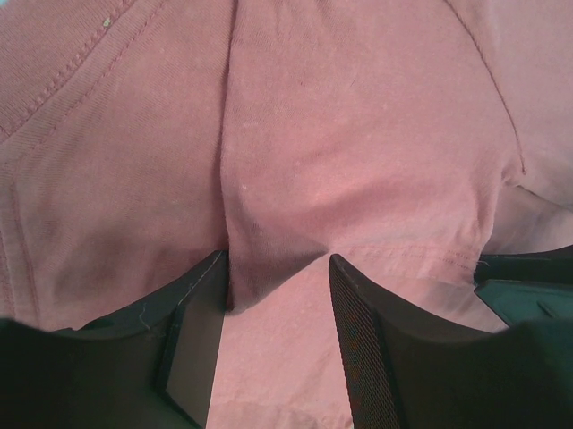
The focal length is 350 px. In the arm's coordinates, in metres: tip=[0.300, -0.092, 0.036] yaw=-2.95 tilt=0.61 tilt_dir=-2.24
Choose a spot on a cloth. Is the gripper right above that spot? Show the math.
Cloth: pixel (390, 134)
Going straight down, the gripper lands at: (269, 252)
Offset right in the image ~ 0.072 m
Offset up in the image ~ 0.041 m
Image right, in the arm's axes = (cos(yaw), sin(yaw)) = (cos(-2.95), sin(-2.95)) = (-0.982, -0.190)
Image up, in the arm's axes = (-sin(yaw), cos(yaw)) = (0.190, -0.982)
Move = offset right * image right + offset up * image up = 0.072 * (-0.982, -0.190) + 0.041 * (0.190, -0.982) = (-0.063, -0.054) m
Target = tip + move = (0.300, -0.092) + (-0.063, -0.054) = (0.237, -0.146) m
Length of the move = sqrt((-0.063)**2 + (-0.054)**2) = 0.083 m
Lined up (within 0.02 m)? 0.083 >= 0.02, so no
